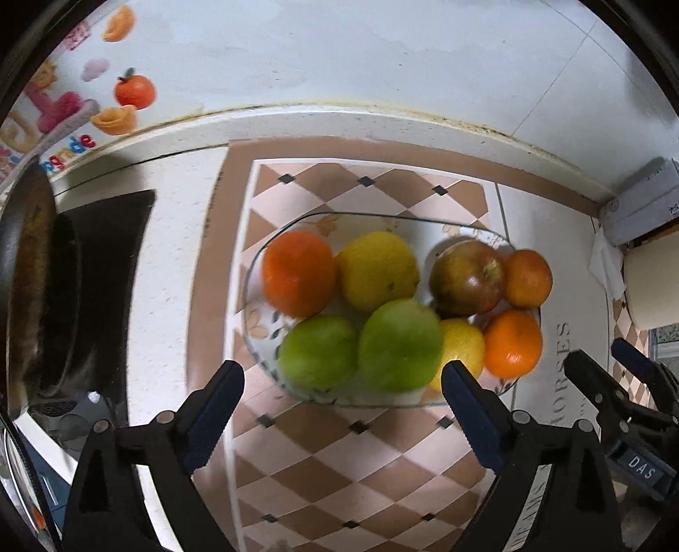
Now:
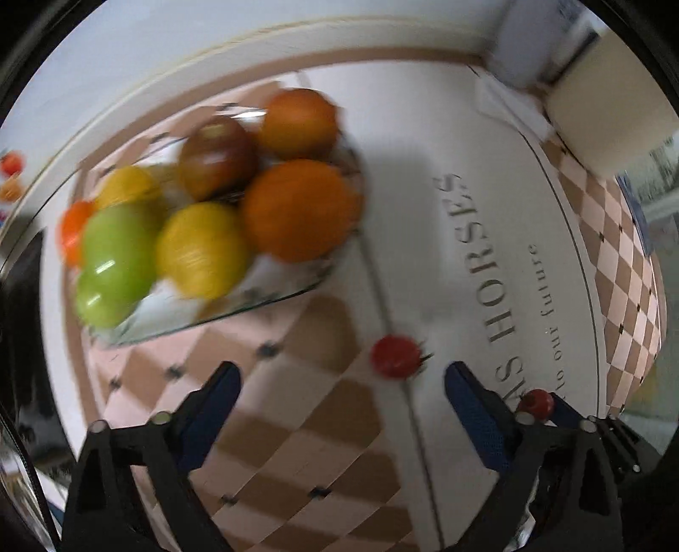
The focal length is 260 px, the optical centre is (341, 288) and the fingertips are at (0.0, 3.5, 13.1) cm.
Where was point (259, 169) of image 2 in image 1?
[495, 305]
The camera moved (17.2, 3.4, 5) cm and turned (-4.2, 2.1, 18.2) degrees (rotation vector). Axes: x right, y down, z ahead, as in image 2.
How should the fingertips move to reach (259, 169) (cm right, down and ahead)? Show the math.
Same point in image 1: (495, 305)
Lens distortion: too large to triangulate
Depth by eye ≈ 14.5 cm
Right of the camera ≈ -5.1 cm
Down from the camera ≈ -7.4 cm
From the fingertips = (right, down, depth) - fingertips = (-5.1, -7.4, 14.5) - (0.0, 3.5, 13.1) = (-5.1, -10.9, 1.4) cm
Would closing now pinch that exact spot? no
